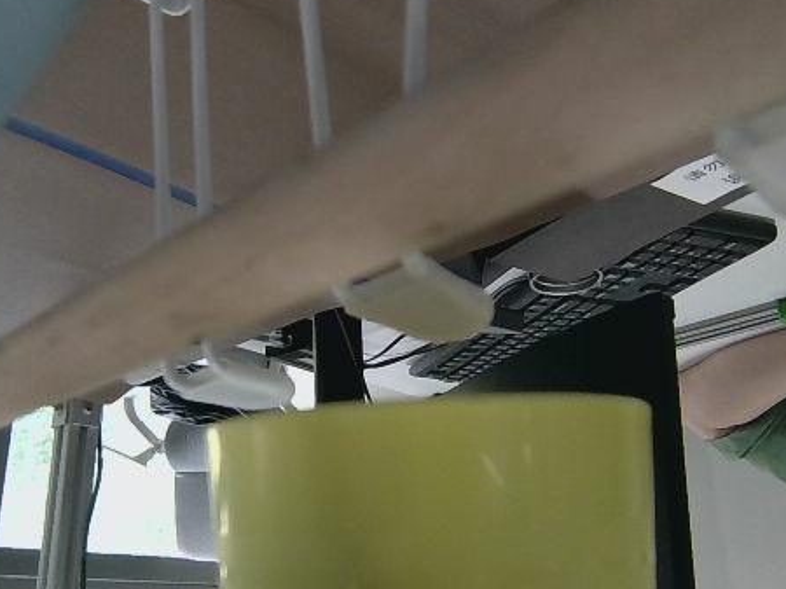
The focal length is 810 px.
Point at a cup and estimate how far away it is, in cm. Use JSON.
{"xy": [439, 565], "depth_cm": 10.7}
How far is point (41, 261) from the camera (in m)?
0.477
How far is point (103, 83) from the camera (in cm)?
32.5
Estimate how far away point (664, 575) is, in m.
0.399
